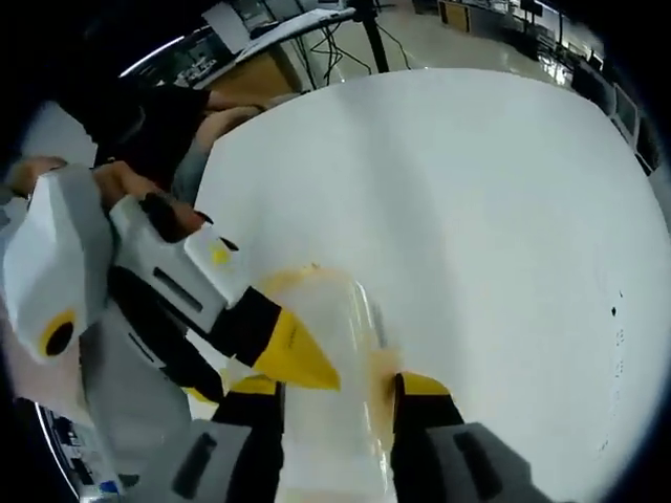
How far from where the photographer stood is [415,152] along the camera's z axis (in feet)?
0.745

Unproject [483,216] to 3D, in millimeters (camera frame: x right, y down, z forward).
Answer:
(150, -53, 184)

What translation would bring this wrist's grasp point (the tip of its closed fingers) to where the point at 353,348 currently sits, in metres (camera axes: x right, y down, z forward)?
(0.004, 0.016, 0.058)

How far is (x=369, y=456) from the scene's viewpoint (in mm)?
150

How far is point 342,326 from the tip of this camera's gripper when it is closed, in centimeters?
6.8

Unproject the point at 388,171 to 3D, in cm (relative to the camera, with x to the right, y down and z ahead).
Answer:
(5.9, -11.0, 22.9)

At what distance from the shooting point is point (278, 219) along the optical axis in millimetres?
253

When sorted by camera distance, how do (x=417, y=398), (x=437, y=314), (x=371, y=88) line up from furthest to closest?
(x=371, y=88) → (x=437, y=314) → (x=417, y=398)

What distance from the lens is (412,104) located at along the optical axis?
25.5cm

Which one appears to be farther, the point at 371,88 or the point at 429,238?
the point at 371,88

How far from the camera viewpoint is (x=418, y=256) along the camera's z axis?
0.635 feet

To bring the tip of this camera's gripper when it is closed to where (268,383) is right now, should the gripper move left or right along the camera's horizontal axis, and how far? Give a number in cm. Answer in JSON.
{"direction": "left", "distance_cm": 4.2}

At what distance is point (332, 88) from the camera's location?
32.4cm

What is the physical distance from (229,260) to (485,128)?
343mm

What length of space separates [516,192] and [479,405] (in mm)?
225

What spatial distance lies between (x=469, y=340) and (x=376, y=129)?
276mm

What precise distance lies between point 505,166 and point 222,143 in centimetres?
50.9

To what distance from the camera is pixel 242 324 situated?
3.13 inches

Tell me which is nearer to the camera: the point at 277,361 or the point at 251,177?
the point at 277,361

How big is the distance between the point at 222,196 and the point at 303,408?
0.317 m

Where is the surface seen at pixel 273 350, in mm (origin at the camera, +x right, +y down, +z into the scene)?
(-25, 33, 80)

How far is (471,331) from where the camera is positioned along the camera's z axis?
0.161 metres

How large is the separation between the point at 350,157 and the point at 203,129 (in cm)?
62.0

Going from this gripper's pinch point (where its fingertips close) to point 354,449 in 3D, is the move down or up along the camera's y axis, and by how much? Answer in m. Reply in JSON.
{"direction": "down", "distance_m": 0.116}

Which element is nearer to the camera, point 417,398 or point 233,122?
point 417,398

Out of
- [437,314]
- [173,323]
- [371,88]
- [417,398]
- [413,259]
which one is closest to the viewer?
[417,398]

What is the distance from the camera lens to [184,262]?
0.064 metres
